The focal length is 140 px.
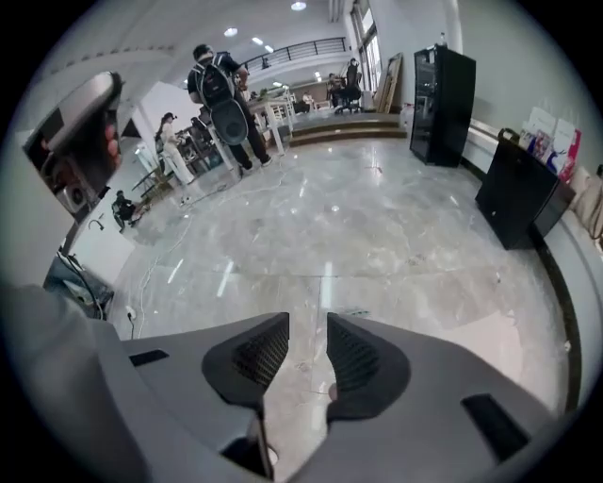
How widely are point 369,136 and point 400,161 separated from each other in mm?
1052

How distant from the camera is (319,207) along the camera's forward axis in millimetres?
866

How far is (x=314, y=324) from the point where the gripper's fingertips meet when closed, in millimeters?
423

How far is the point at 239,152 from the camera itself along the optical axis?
4.852 feet

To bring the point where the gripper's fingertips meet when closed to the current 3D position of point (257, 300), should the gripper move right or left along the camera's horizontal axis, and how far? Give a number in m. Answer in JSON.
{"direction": "left", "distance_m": 0.192}

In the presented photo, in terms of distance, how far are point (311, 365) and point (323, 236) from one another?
0.550 meters

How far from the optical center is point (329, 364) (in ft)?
1.211

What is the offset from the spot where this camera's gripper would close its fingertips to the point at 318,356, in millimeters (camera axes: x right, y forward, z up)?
(49, 286, -307)

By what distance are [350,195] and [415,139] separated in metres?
1.198

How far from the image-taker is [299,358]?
39.5 centimetres

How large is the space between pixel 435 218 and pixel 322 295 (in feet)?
2.555

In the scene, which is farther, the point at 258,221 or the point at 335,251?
the point at 258,221

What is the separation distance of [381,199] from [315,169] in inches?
28.44

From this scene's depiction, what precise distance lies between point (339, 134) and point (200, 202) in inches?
84.02

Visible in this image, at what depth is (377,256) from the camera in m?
0.587

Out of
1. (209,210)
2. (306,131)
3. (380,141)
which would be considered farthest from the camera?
(306,131)

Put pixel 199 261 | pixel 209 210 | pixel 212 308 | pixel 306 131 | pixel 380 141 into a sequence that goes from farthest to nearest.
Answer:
pixel 306 131 → pixel 380 141 → pixel 209 210 → pixel 199 261 → pixel 212 308

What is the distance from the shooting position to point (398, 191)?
0.843m

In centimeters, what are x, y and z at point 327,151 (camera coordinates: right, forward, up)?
(26.8, 156.8, 116.2)

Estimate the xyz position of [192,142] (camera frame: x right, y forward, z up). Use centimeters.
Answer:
(-231.8, 208.0, 209.6)

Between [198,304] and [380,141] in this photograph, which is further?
[380,141]

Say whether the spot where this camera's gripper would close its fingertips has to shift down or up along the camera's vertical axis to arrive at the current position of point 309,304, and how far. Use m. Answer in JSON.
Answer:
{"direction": "down", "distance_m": 0.169}

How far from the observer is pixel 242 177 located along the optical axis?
150.8 cm

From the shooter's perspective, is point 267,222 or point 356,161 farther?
point 356,161

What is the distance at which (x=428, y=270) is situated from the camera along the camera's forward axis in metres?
0.490

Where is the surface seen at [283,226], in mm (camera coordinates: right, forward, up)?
(-130, 807, 105)

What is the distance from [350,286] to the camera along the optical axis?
528 millimetres
